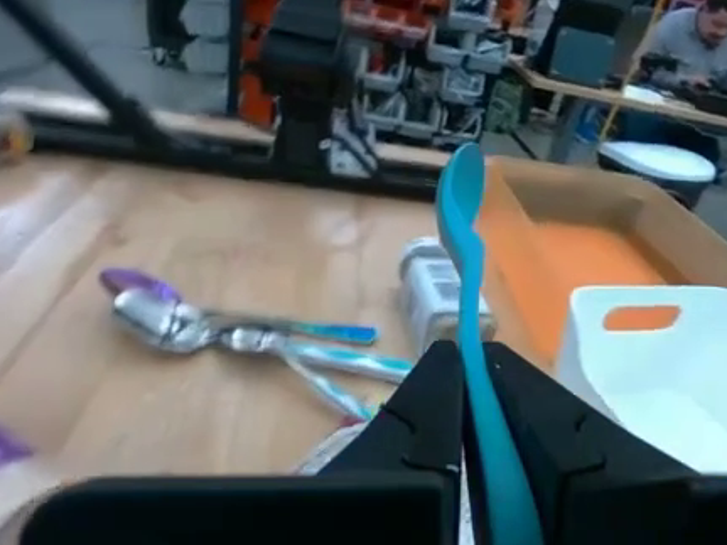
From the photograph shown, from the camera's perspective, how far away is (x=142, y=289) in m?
0.338

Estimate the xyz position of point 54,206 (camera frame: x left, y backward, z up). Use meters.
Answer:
(0.247, -0.460, 0.053)

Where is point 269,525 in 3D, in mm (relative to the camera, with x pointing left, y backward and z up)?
(6, -36, -16)

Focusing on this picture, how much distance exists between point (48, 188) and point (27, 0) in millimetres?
159

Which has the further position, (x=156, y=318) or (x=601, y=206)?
(x=601, y=206)

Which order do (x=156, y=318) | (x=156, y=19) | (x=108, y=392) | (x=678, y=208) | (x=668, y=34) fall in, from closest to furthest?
(x=108, y=392) → (x=156, y=318) → (x=678, y=208) → (x=668, y=34) → (x=156, y=19)

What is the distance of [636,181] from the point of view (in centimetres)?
55.5

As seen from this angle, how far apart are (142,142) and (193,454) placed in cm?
37.3

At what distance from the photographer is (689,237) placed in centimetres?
47.3

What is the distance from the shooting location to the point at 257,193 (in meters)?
0.542

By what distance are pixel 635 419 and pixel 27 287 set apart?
38.8 cm

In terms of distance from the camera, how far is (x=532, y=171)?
552mm

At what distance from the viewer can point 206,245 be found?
0.441 meters

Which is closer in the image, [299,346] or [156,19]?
[299,346]

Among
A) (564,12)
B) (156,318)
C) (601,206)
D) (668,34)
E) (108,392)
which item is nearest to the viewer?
(108,392)

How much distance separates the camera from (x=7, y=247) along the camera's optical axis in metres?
0.400

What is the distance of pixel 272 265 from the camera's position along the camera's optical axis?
42.7 centimetres

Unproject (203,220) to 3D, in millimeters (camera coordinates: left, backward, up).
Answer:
(135, -476, 44)

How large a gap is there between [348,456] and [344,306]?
331 mm

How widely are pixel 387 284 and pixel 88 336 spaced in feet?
0.671

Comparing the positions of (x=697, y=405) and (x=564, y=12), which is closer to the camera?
(x=697, y=405)

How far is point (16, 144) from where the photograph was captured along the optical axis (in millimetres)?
510

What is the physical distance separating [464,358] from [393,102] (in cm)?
212.6
